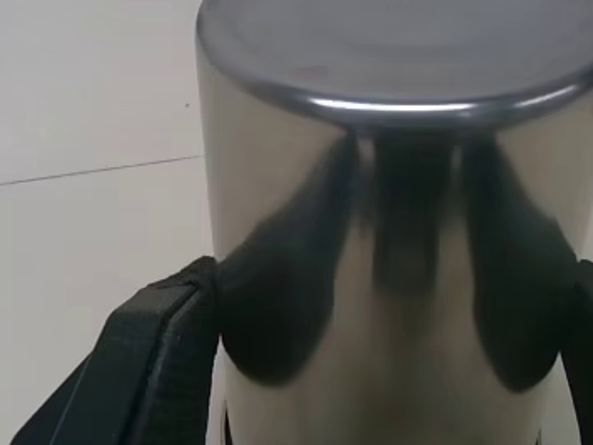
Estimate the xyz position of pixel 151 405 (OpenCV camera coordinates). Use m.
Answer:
(-0.015, 0.018, 0.067)

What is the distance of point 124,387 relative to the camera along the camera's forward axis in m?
0.067

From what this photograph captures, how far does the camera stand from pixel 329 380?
0.280 feet

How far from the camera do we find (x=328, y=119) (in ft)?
0.224

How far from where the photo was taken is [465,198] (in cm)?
7.0

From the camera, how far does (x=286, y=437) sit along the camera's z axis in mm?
97

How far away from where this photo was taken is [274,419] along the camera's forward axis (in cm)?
9.6

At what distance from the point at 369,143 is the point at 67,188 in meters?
0.142

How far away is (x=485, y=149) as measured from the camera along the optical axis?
2.67 inches

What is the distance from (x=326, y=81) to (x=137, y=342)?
0.036m

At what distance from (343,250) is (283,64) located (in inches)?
0.86

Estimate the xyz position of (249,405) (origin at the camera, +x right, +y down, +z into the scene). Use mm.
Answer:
(-7, 28, 101)

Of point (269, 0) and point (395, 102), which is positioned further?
point (269, 0)

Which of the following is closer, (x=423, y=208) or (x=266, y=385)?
(x=423, y=208)

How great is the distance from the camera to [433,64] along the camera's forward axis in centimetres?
7.2

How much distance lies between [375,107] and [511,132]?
0.015 metres

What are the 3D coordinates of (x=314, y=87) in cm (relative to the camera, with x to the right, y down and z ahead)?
(0.2, -1.4, 7.0)

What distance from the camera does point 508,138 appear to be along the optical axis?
6.8 cm
